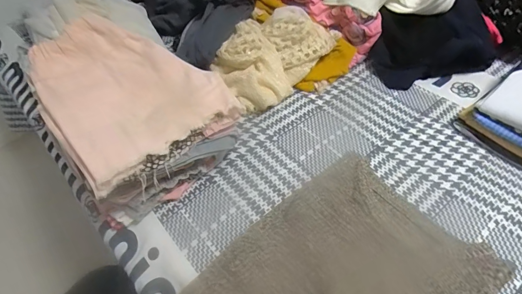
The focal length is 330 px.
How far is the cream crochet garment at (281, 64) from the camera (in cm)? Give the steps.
Opposite edges: (307, 14), (233, 95)
Real size ≈ 24.7 cm
Apparent size = sqrt((307 - 233)^2 + (95 - 14)^2) = 110 px
Depth = focal length * real size / apparent size = 330 * 24.7 / 110 = 74.1 cm
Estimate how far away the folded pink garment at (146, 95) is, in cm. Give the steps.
Opposite edges: (74, 162), (218, 74)
Real size ≈ 29.0 cm
Apparent size = sqrt((218 - 74)^2 + (162 - 74)^2) = 169 px
Depth = focal length * real size / apparent size = 330 * 29.0 / 169 = 56.6 cm
